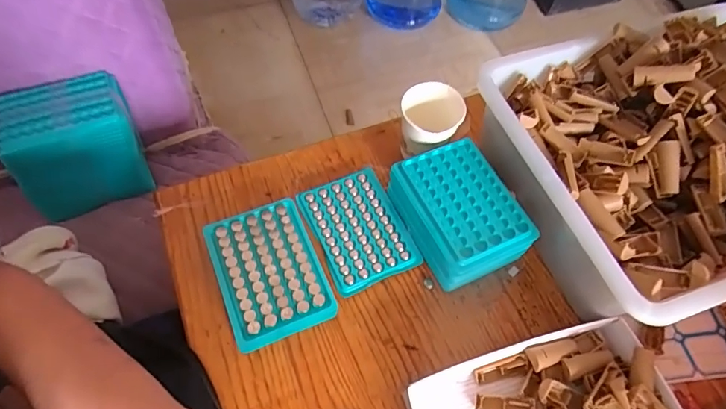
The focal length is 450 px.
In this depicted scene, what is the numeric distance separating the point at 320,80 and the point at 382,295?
1.085 meters

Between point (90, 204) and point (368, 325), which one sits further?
point (90, 204)

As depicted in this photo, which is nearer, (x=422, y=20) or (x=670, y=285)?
(x=670, y=285)

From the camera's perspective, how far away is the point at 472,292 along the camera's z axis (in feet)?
1.513

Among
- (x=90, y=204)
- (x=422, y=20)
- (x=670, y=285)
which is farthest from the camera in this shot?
(x=422, y=20)

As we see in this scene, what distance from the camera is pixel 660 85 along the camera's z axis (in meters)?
0.435

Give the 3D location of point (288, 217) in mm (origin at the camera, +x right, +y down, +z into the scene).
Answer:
(-77, 14, 466)

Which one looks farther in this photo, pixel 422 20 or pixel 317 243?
pixel 422 20

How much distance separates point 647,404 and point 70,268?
55.3cm

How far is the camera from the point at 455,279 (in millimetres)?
425

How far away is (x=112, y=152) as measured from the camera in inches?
20.18

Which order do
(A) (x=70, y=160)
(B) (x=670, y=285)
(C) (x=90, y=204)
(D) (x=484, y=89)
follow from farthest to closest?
(C) (x=90, y=204) > (A) (x=70, y=160) > (D) (x=484, y=89) > (B) (x=670, y=285)

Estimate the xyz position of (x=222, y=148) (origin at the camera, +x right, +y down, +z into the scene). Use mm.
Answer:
(-209, -82, 664)

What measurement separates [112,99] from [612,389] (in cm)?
59.1

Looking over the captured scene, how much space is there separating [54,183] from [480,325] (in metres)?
0.519

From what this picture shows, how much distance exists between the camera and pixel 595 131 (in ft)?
1.541

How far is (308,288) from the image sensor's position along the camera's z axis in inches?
16.64

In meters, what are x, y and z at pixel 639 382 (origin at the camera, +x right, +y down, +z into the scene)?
(0.235, 0.151, 0.381)

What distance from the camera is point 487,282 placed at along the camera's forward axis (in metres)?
0.466

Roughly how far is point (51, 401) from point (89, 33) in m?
0.415

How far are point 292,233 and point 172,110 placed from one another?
0.966 ft

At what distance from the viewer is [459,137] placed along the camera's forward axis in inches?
19.43

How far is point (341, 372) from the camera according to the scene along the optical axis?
1.357 feet
